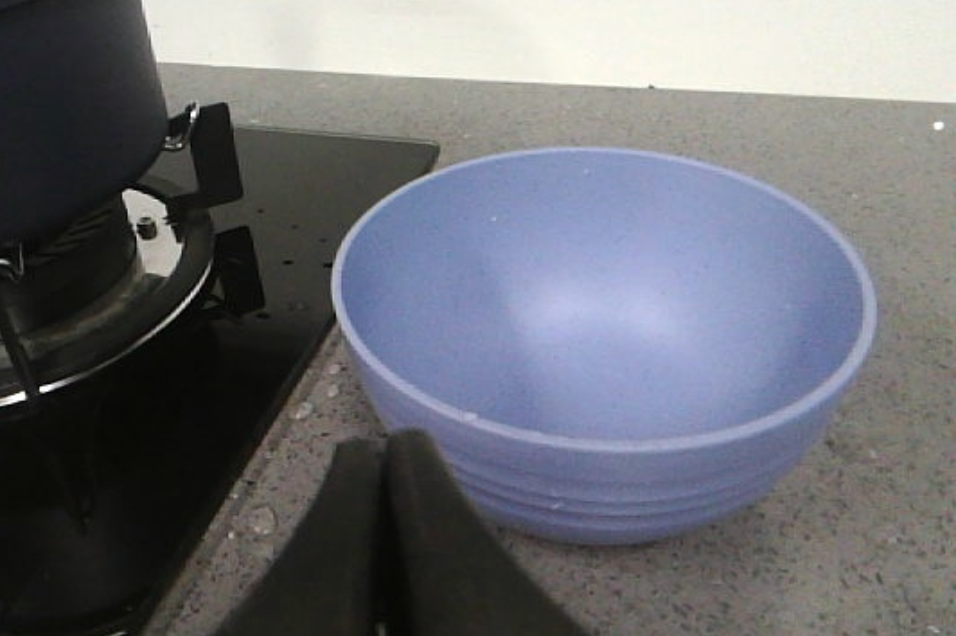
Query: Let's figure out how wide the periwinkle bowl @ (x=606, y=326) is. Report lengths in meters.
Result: I'd put it at 0.129 meters.
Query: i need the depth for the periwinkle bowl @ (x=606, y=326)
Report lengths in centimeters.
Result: Roughly 32.1 centimeters from the viewpoint.
